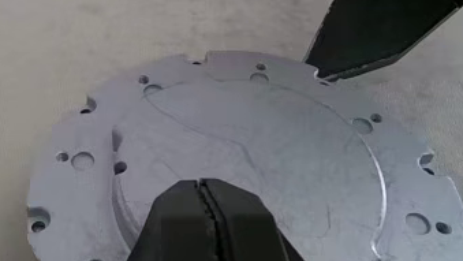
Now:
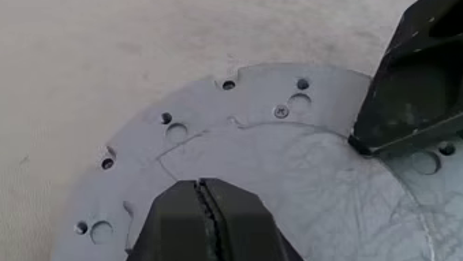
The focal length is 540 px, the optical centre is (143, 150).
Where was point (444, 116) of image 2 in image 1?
moved
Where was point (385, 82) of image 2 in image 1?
moved
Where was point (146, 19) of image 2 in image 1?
out of view
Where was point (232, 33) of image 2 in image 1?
out of view
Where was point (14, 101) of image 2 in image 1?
out of view
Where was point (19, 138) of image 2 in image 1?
out of view
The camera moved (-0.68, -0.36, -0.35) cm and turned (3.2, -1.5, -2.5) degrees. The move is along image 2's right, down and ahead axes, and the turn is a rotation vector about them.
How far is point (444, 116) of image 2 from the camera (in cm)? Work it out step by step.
Same point in image 1: it moved, so can't triangulate
Depth by eye ≈ 9.7 cm
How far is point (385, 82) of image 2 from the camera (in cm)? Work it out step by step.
Same point in image 1: it moved, so can't triangulate
Depth by eye ≈ 11.0 cm
